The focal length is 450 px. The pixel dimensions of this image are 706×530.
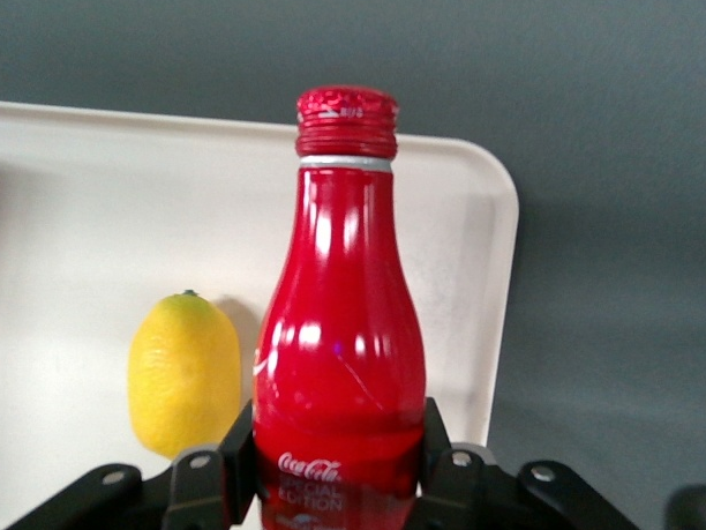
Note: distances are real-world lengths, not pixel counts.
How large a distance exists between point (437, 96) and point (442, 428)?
0.554ft

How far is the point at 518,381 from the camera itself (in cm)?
21.8

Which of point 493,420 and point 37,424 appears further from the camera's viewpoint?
point 37,424

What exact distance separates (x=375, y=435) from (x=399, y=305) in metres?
0.03

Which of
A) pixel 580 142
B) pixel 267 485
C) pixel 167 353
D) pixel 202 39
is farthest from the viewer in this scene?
pixel 202 39

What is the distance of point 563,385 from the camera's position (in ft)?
0.70

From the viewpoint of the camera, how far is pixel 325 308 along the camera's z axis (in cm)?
10.2

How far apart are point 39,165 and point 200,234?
10.6 cm

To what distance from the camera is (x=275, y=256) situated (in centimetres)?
23.6

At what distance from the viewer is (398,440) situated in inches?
4.14

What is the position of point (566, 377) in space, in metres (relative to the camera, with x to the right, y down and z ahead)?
(0.105, 0.055, 0.214)

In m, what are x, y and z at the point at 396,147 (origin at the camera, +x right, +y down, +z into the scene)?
(0.011, -0.029, 0.108)

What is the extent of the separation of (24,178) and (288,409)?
0.25 metres

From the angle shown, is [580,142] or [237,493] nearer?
[237,493]

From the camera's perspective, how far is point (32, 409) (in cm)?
25.7

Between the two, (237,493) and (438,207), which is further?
(438,207)

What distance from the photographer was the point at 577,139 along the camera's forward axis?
0.22 meters

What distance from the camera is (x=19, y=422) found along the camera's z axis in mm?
259

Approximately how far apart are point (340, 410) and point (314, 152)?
0.194 feet

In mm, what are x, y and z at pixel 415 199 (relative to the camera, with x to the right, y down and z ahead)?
(32, -33, 225)

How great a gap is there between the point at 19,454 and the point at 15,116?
19.5 cm

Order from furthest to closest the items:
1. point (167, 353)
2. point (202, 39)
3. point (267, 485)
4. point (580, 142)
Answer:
point (202, 39), point (580, 142), point (167, 353), point (267, 485)

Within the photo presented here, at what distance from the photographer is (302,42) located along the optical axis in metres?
0.24
